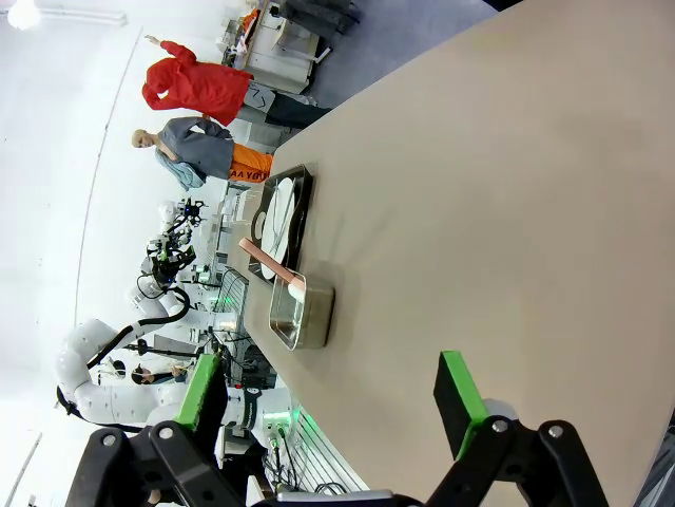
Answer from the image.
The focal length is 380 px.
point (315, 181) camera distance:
0.80 m.
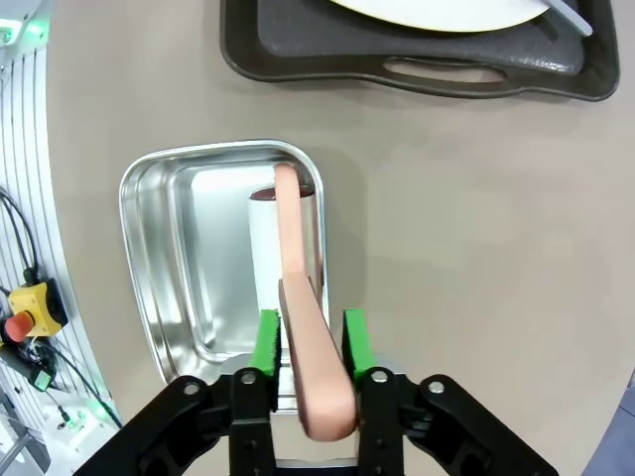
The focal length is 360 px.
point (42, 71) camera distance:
0.37 m.
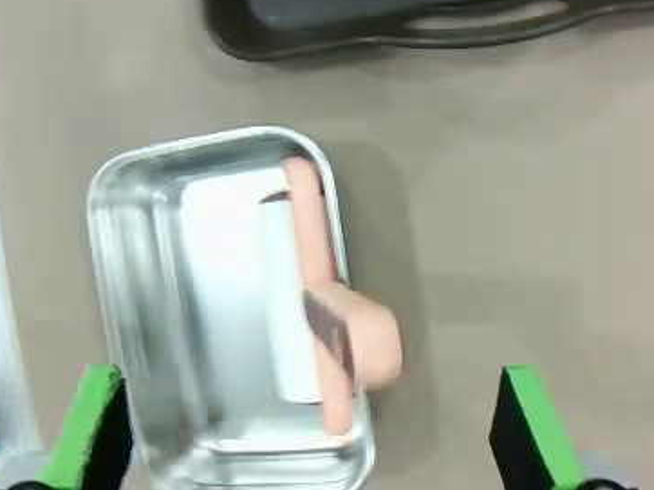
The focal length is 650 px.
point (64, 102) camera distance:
0.38 m.
